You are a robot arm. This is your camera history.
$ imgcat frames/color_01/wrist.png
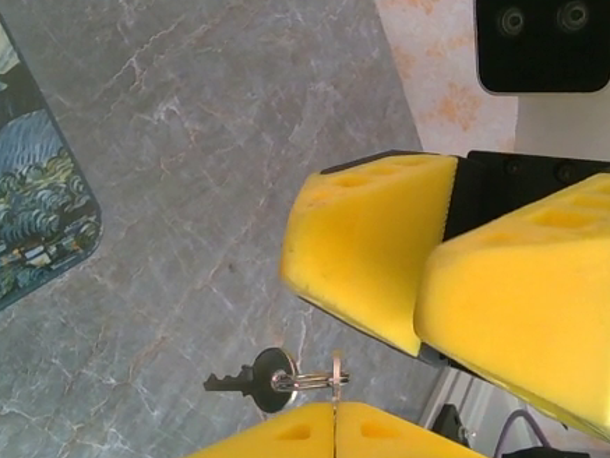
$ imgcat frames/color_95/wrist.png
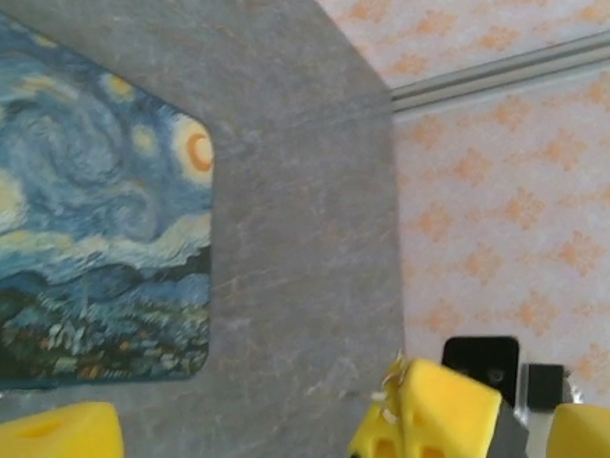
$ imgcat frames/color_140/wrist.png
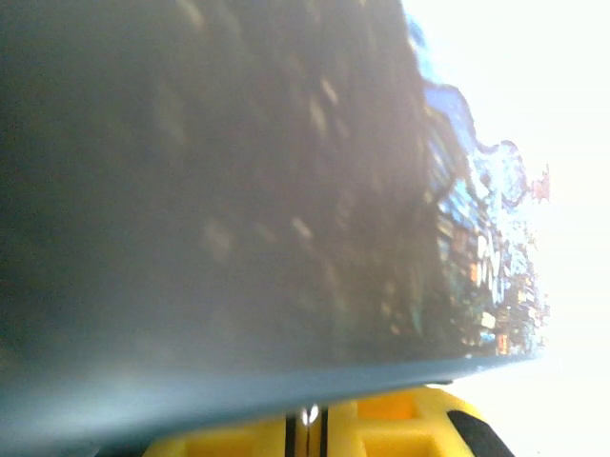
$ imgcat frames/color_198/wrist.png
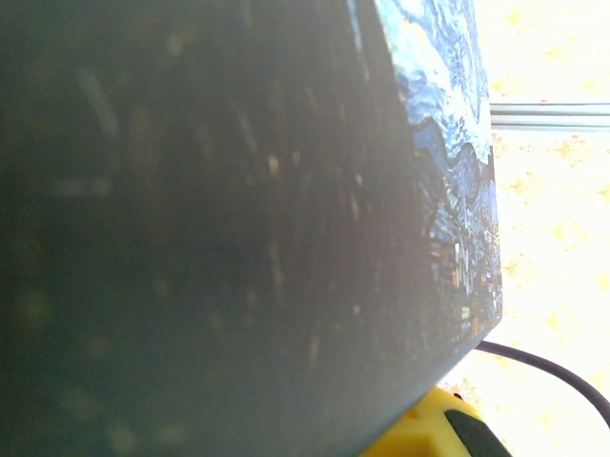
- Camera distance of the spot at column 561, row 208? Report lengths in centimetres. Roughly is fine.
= 60
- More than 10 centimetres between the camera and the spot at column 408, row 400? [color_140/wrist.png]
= No.
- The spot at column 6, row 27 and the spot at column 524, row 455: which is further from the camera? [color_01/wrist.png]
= spot at column 524, row 455
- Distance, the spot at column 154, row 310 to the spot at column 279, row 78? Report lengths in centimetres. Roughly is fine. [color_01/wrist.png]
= 21
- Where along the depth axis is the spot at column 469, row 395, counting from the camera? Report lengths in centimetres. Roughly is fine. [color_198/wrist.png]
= 58
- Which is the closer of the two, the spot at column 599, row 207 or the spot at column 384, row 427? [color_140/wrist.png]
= spot at column 384, row 427
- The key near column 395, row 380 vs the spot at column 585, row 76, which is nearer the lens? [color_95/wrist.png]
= key near column 395, row 380
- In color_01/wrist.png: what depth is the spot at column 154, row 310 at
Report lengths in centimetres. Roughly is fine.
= 29
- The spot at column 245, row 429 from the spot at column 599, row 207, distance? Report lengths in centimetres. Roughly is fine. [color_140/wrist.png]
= 61
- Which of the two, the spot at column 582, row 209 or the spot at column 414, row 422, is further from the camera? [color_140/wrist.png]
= spot at column 582, row 209
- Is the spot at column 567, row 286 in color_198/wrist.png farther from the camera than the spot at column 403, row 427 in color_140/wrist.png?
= Yes.
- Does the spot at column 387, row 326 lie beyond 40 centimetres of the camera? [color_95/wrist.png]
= Yes.
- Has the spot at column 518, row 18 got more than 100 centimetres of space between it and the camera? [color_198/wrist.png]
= No.
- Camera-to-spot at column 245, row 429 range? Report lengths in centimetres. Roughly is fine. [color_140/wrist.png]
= 6
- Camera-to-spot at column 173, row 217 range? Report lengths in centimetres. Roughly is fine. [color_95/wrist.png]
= 26
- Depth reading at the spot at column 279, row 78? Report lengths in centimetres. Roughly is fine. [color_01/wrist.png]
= 42
